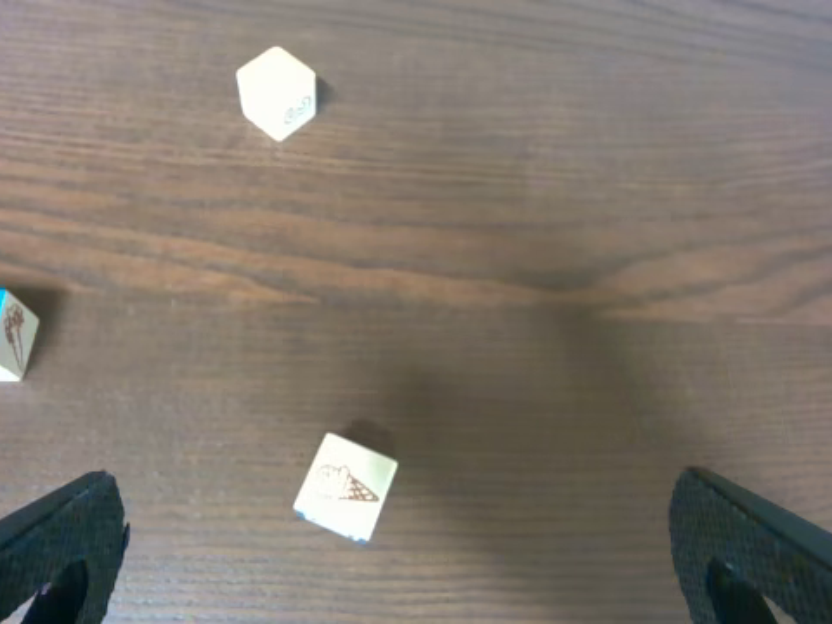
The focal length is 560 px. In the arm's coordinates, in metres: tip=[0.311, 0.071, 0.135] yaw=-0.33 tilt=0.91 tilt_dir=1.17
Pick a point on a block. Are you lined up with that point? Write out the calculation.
Block: at (349, 479)
Going straight down, the gripper lands at: (358, 565)
Gap right in the image ≈ -0.006 m
Gap up in the image ≈ 0.029 m
Image right, in the arm's axes = (cos(yaw), sin(yaw)) = (cos(-0.33), sin(-0.33)) = (0.946, -0.324)
Image up, in the arm's axes = (-sin(yaw), cos(yaw)) = (0.324, 0.946)
Move = gap right × image right + gap up × image up = -0.006 × (0.946, -0.324) + 0.029 × (0.324, 0.946) = (0.004, 0.029) m
New position = tip + move = (0.311, 0.071) + (0.004, 0.029) = (0.315, 0.100) m
Length of the move = √(0.004² + 0.029²) = 0.029 m
Lined up (within 0.02 m)? 0.029 ≥ 0.02, so no
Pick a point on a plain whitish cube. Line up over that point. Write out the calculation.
Plain whitish cube: at (276, 78)
Going straight down, the gripper lands at: (358, 565)
Gap right in the image ≈ -0.050 m
Gap up in the image ≈ 0.227 m
Image right, in the arm's axes = (cos(yaw), sin(yaw)) = (cos(-0.33), sin(-0.33)) = (0.946, -0.324)
Image up, in the arm's axes = (-sin(yaw), cos(yaw)) = (0.324, 0.946)
Move = gap right × image right + gap up × image up = -0.050 × (0.946, -0.324) + 0.227 × (0.324, 0.946) = (0.026, 0.231) m
New position = tip + move = (0.311, 0.071) + (0.026, 0.231) = (0.337, 0.302) m
Length of the move = √(0.026² + 0.231²) = 0.232 m
Lined up before the move (within 0.02 m)? 0.232 ≥ 0.02, so no
